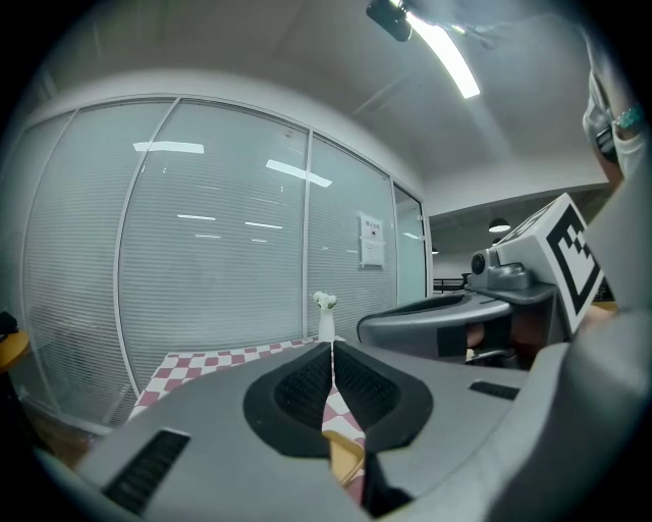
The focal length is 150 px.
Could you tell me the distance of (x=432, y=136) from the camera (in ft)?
5.538

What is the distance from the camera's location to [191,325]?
60.2 centimetres

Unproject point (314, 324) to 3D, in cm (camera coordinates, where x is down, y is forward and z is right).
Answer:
(42.2, 98.4, -8.5)

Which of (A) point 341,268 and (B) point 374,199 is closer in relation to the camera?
(A) point 341,268

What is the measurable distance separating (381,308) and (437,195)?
2.137 meters

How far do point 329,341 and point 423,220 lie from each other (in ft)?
7.508

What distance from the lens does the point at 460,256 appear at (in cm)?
459.4

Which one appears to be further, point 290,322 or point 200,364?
point 290,322

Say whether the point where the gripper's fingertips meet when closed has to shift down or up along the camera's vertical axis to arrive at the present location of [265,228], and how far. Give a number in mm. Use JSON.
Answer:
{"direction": "up", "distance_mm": 249}

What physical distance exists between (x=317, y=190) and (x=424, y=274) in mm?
1941

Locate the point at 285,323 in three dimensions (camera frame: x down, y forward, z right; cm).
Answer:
(37.9, 88.6, -25.2)

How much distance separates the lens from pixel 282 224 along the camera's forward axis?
926mm

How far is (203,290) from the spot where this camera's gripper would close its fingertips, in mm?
851

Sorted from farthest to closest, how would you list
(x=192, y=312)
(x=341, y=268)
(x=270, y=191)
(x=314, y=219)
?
1. (x=341, y=268)
2. (x=314, y=219)
3. (x=270, y=191)
4. (x=192, y=312)

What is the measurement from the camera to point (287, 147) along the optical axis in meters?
0.972

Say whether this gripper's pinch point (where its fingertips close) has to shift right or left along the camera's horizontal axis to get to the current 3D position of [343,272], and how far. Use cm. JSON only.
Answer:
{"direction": "right", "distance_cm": 12.1}

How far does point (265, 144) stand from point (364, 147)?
3.666ft

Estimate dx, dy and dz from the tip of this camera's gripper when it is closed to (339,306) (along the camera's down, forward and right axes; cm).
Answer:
(28.1, 101.4, 8.8)

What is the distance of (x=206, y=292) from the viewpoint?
668 millimetres

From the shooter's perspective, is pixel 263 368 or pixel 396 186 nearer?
pixel 263 368

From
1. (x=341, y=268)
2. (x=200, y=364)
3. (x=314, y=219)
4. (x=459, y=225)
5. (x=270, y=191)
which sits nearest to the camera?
(x=200, y=364)

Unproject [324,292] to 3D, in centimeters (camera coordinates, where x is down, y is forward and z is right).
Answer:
(21.2, 106.0, -1.7)

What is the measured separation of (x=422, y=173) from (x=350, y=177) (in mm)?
1974

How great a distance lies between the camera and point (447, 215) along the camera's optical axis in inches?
81.66

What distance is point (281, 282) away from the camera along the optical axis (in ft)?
2.943

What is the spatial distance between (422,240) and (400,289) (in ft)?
3.267

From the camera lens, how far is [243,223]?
0.800 metres
